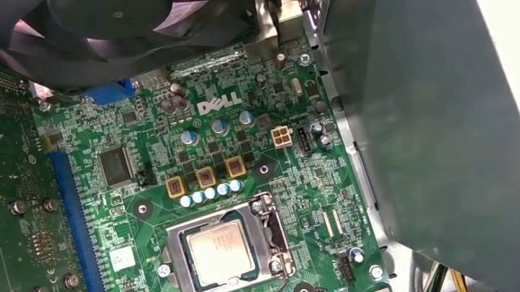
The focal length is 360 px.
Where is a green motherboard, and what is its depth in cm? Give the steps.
Position in the image: (214, 182)
Edge pixels: (76, 242), (348, 159)
Span in pixels = √((348 - 76)² + (242 - 159)²) = 284 px
Real span ≈ 16.2 cm
Depth = focal length · real span / span in pixels = 360 · 16.2 / 284 = 20.5 cm
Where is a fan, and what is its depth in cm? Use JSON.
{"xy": [92, 16], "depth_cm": 11.5}
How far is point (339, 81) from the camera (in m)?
0.211
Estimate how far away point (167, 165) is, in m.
0.212
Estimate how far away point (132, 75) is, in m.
0.165
